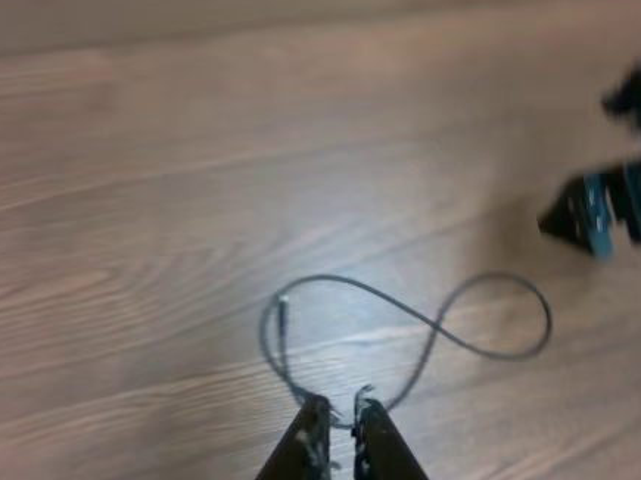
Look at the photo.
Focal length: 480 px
How much is the distance from the surface at column 401, row 74 to the surface at column 522, row 370?
0.374 meters

Say whether the surface at column 171, row 62 is located less than 0.3 meters from the camera that shot this. Yes or no?
no

how far away is the surface at column 59, row 342 from the surface at column 158, row 190
0.178 meters

